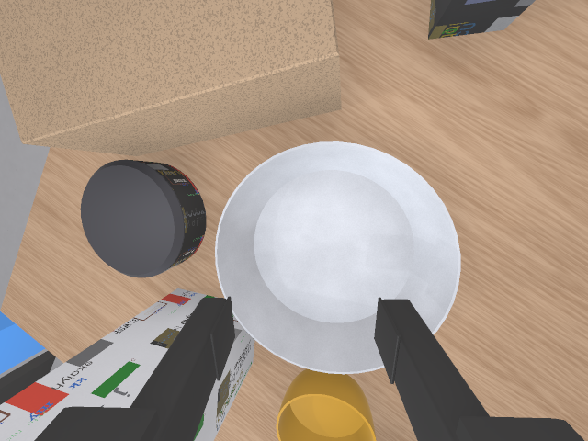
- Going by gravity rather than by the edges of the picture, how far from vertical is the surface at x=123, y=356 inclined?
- 0°
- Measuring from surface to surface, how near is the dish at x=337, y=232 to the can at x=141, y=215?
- 27mm
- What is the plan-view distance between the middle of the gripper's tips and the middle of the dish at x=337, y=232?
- 10mm
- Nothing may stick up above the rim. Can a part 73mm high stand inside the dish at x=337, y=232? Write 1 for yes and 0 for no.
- 0
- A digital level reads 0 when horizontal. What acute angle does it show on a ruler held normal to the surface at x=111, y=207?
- 90°
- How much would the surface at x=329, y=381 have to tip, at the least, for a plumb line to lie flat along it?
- 4°
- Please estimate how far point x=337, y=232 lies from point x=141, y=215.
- 135mm
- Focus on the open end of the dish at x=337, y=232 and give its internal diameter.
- 139mm
